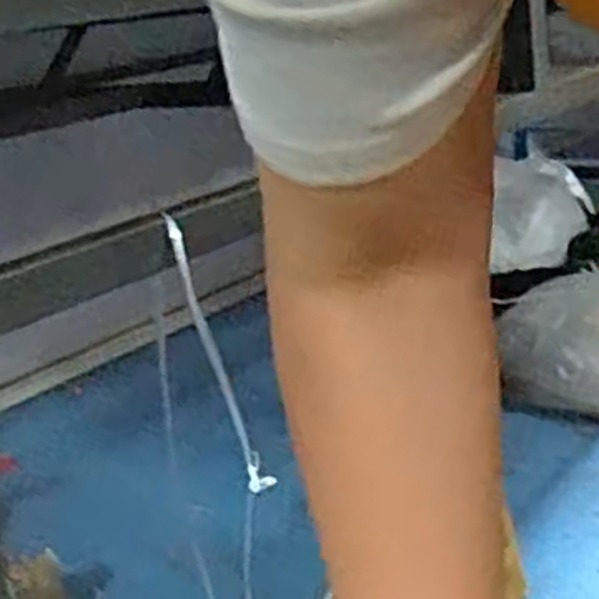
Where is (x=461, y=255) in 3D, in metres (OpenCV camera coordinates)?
(0.061, -0.017, 0.376)

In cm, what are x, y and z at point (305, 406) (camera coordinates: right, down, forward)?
(0.1, 4.0, 37.1)

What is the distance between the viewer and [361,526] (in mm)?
358

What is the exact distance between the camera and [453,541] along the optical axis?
0.36 metres

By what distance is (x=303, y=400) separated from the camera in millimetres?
371

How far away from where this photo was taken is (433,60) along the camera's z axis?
280mm

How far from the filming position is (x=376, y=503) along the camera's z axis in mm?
360

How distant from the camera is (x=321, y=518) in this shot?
0.36m

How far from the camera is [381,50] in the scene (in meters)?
0.28

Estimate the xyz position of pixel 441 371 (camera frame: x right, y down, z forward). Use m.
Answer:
(0.052, 0.026, 0.372)

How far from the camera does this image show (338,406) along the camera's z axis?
14.24 inches

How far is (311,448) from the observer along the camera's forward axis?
0.37 m
